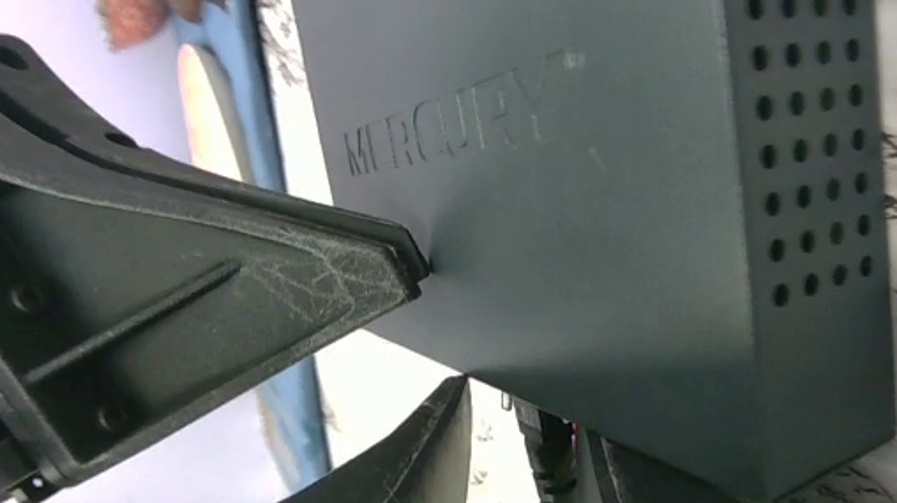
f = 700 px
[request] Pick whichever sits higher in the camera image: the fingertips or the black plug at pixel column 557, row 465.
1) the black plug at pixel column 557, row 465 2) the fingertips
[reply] 2
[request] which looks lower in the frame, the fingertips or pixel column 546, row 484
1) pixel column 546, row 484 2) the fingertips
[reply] 1
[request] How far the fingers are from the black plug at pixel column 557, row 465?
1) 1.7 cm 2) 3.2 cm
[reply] 1
